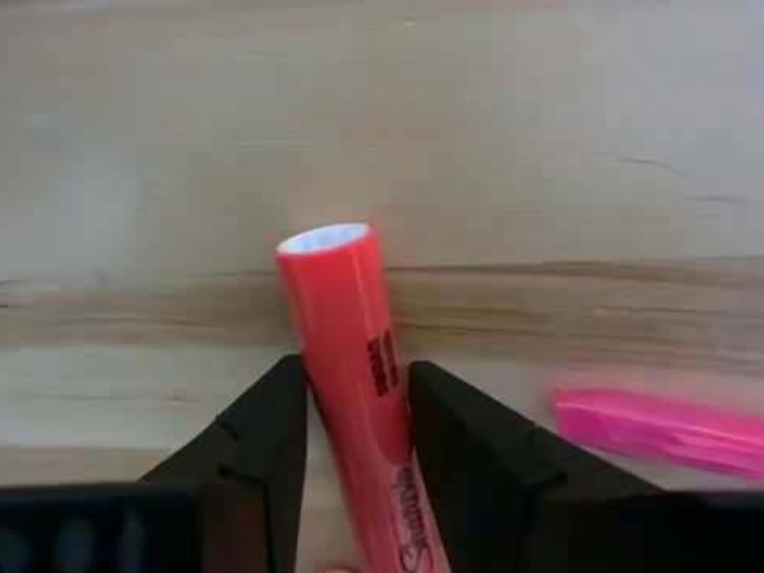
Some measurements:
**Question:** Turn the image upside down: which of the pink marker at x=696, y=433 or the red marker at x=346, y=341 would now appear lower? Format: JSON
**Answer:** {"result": "the red marker"}

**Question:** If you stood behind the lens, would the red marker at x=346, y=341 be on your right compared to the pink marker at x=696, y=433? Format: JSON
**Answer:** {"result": "no"}

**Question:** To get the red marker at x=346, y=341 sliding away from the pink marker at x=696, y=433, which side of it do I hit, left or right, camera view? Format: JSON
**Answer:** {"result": "right"}

